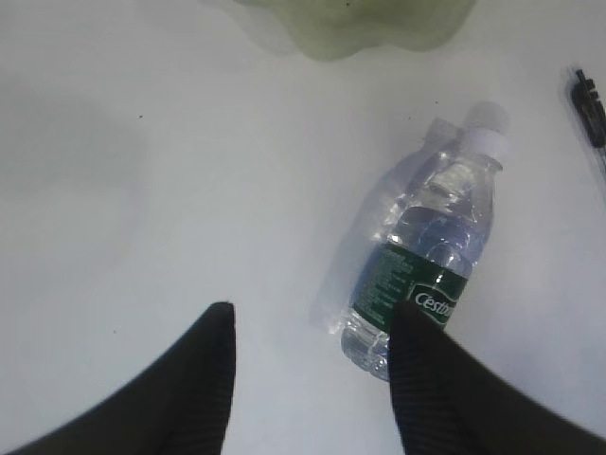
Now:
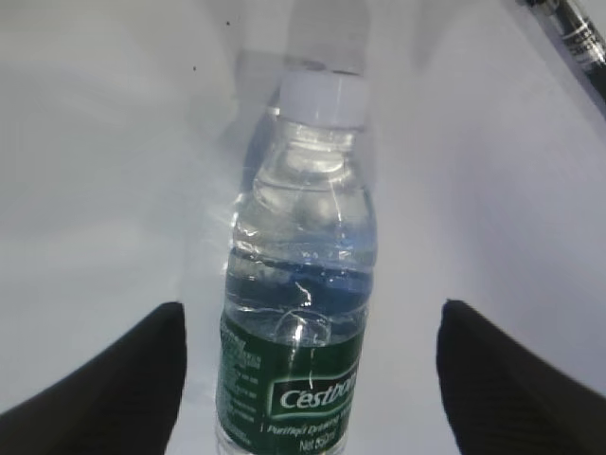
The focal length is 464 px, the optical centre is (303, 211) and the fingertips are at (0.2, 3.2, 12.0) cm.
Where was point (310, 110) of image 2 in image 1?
[484, 146]
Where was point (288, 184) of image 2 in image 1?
[456, 180]
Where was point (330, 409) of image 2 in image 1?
[438, 319]
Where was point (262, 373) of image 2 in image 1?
[410, 277]
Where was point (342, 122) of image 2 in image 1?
[497, 158]
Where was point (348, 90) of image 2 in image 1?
[505, 143]
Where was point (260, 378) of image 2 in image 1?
[407, 280]
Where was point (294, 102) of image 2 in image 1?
[474, 141]
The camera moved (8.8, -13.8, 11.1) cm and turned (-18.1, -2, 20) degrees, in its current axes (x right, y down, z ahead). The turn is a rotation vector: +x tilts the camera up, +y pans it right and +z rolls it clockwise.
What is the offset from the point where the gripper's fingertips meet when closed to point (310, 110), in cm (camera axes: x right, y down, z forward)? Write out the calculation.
In image 1: (484, 146)
Lens distortion: small
Corrected for the turn = (484, 146) rotated by (18.1, 2, -20) degrees = (461, -88)
Disparity in y = -88 - 110 = -198 px
Pixels from centre = -88 - 211 = -299 px
Depth = (focal length · move down - pixels from centre · move ahead) / disparity = (464 · (-13.8) - (-299) · 11.1) / (-198) = (-6403.2 - (-3318.9)) / (-198) = -3084.3 / (-198) = 15.6 cm
Right of the camera = (x - centre x) · depth / focal length = (310 - 303) · 15.6 / 464 = 0.2 cm
Down from the camera = (y - centre y) · depth / focal length = (110 - 211) · 15.6 / 464 = -3.4 cm
From the fingertips = (right, down, depth) - fingertips = (0.2, -3.4, 15.6) - (0.2, 3.2, 12.0) = (0.0, -6.6, 3.6) cm
If I closed now, would that point be between the fingertips? no
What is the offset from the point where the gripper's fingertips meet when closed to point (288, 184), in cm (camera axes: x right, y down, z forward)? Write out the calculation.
In image 1: (456, 180)
Lens distortion: small
Corrected for the turn = (456, 180) rotated by (18.1, 2, -20) degrees = (440, -35)
Disparity in y = -35 - 184 = -219 px
Pixels from centre = -35 - 211 = -246 px
Depth = (focal length · move down - pixels from centre · move ahead) / disparity = (464 · (-13.8) - (-246) · 11.1) / (-219) = (-6403.2 - (-2730.6)) / (-219) = -3672.6 / (-219) = 16.8 cm
Right of the camera = (x - centre x) · depth / focal length = (288 - 303) · 16.8 / 464 = -0.5 cm
Down from the camera = (y - centre y) · depth / focal length = (184 - 211) · 16.8 / 464 = -1.0 cm
From the fingertips = (right, down, depth) - fingertips = (-0.5, -1.0, 16.8) - (0.2, 3.2, 12.0) = (-0.7, -4.2, 4.8) cm
If I closed now, would that point be between the fingertips? no
